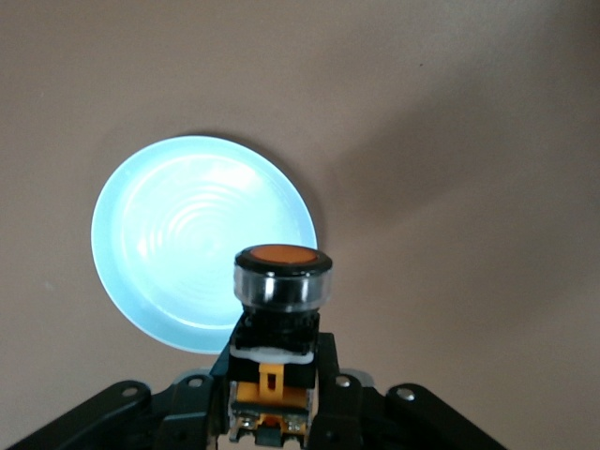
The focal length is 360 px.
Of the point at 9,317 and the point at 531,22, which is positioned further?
the point at 9,317

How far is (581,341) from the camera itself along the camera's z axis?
0.32 metres

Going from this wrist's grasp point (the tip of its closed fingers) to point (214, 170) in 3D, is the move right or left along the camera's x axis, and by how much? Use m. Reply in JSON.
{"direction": "left", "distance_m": 0.059}

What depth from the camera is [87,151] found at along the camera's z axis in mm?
294

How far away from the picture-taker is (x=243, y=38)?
0.27 metres

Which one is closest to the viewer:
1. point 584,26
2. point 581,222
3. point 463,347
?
point 584,26

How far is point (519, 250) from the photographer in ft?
0.99

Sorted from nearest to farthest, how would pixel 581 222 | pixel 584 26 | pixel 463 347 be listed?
pixel 584 26, pixel 581 222, pixel 463 347

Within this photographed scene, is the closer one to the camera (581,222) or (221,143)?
(221,143)

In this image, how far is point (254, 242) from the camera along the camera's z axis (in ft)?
0.99

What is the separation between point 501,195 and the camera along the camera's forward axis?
0.29 m

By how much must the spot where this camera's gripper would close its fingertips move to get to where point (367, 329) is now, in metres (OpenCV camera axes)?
(0.069, 0.028, 0.163)

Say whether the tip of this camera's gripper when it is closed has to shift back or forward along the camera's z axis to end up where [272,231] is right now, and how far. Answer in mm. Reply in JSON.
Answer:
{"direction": "forward", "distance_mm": 134}

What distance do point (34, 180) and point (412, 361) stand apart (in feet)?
1.20

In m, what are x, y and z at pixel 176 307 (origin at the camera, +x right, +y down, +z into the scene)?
(-0.112, 0.070, 0.320)

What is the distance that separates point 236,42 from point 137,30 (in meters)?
0.07

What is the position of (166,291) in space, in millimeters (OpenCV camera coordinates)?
(-119, 54, 316)

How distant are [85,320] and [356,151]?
0.947 feet

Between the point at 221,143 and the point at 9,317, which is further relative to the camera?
the point at 9,317

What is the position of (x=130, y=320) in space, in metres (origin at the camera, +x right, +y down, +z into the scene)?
(-0.148, 0.078, 0.310)

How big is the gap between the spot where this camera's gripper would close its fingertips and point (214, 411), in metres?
0.06

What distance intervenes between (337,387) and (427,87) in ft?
0.78

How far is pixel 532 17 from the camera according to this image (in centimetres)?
25.7

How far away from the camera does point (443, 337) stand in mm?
327

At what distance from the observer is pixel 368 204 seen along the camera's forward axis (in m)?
0.30

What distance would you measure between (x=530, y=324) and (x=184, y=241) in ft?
1.02

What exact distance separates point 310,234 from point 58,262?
0.23 metres
